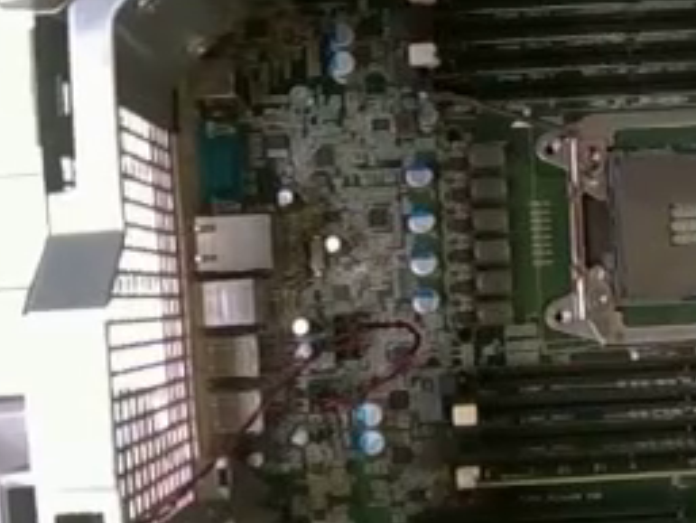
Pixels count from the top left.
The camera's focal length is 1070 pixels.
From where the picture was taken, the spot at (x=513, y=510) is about 348 mm away.
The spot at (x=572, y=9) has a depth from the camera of 351 mm.
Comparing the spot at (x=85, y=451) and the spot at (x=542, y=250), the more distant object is the spot at (x=542, y=250).
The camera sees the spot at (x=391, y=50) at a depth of 358 mm.
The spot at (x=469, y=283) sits 352 mm from the camera.
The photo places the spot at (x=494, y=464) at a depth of 340 mm.
